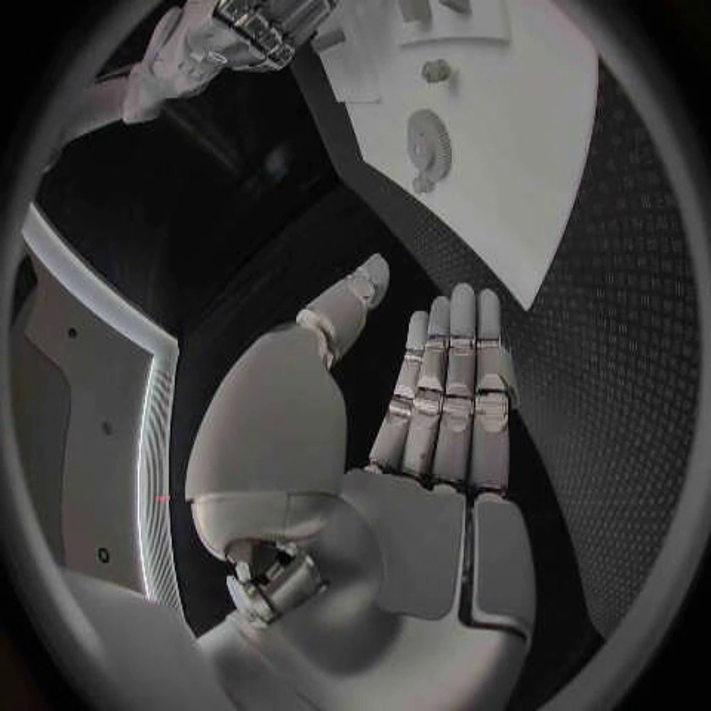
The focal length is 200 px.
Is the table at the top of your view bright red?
No, it's white.

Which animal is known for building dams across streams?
The beaver

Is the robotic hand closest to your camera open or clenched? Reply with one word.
Open

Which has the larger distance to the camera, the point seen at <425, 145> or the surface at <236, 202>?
The surface at <236, 202>.

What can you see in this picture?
A robotic hand with its palm in view reaches near a white table holding a few small grey parts, with another robotic hand at the top left.

